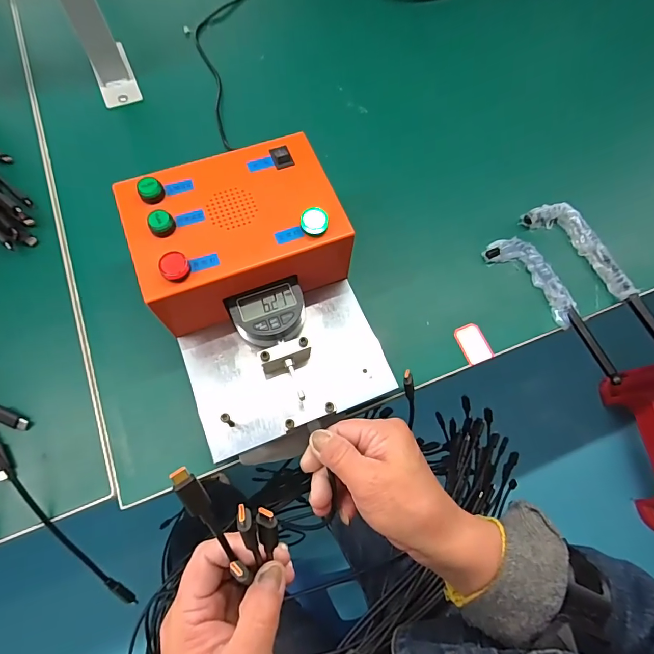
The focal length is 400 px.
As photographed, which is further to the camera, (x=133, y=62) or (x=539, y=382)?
(x=539, y=382)

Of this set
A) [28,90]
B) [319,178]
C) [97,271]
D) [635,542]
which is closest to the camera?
[319,178]

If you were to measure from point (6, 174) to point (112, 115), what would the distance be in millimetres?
125

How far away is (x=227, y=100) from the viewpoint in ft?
1.493

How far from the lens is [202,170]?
302 mm

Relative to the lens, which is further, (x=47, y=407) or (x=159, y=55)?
(x=159, y=55)

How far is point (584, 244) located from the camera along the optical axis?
0.392 metres

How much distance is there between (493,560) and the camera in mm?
249

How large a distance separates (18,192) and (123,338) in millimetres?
186

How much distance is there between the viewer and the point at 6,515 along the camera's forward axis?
301 mm

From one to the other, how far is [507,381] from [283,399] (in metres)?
1.382

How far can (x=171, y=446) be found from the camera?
0.322 metres

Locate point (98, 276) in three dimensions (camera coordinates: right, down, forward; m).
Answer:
(-0.212, -0.047, 0.372)

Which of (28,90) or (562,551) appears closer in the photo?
(562,551)

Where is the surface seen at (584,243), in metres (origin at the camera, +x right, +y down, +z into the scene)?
(0.251, -0.082, 0.392)

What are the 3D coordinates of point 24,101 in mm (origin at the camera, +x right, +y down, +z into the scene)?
(-332, -248, 442)

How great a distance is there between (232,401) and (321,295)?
0.112 m

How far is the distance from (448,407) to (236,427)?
1475 millimetres

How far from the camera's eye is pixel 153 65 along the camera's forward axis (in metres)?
0.472

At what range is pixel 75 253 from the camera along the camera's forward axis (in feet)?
1.232

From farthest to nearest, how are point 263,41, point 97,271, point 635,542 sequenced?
1. point 635,542
2. point 263,41
3. point 97,271

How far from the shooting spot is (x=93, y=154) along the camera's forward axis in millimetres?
422

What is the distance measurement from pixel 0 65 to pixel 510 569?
2.340 ft
